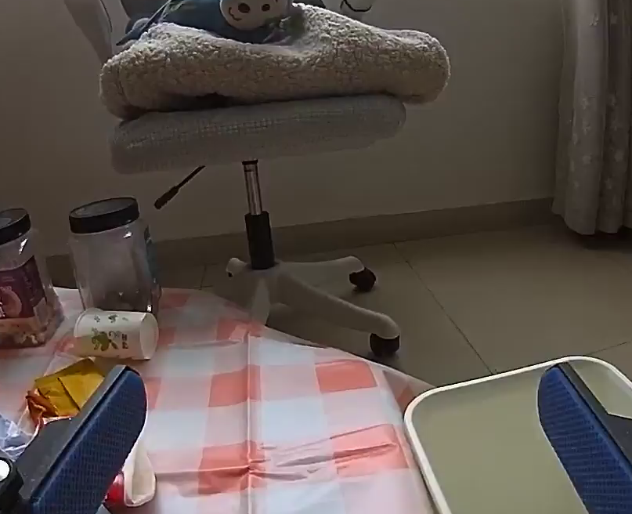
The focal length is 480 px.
How much larger is the depth of the surface at (539, 304) than that of the surface at (417, 362)? Reply in plain English. Measured from the camera, the surface at (539, 304) sits behind the surface at (417, 362) by 14.8 cm.
What's the camera's distance to the surface at (250, 385)? Reply in plain English. The camera depth at the surface at (250, 385) is 46.1 cm.
Give me the depth of the surface at (226, 233). Reply in plain English. In this image, the depth of the surface at (226, 233) is roughly 148.3 cm.
Checking: how far is the surface at (35, 135) from my camera right now? Reply in plain English. The distance between the lens and the surface at (35, 135) is 127.4 cm.
Estimate how far from the lens the surface at (320, 476) is. Reply in plain English. In camera coordinates, the surface at (320, 476) has a depth of 34.8 cm.
Work out how far the surface at (320, 476) is from the surface at (250, 385). Reply in plain English. Straight-line distance, the surface at (320, 476) to the surface at (250, 385): 13.8 cm.
How far is it from the surface at (539, 304) over to the surface at (417, 362)? Reply in plain English. The real-world distance between the surface at (539, 304) and the surface at (417, 362) is approximately 37.9 cm.
What's the depth of the surface at (397, 501) in this frame? Reply in plain English. The distance from the camera to the surface at (397, 501) is 31.7 cm.
